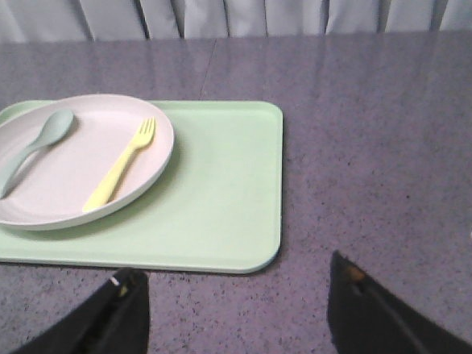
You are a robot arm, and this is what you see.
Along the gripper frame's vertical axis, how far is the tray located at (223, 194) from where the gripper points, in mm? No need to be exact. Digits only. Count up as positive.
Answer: -82
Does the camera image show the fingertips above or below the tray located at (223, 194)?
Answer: below
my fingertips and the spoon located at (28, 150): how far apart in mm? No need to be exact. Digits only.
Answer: 423
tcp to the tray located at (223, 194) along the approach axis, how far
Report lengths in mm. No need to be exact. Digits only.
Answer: 278
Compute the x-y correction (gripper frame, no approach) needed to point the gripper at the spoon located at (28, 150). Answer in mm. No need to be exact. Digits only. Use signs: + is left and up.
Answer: [236, -55]
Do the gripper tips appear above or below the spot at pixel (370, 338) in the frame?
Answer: above
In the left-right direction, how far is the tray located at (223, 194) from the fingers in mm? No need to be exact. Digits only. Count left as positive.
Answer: 10
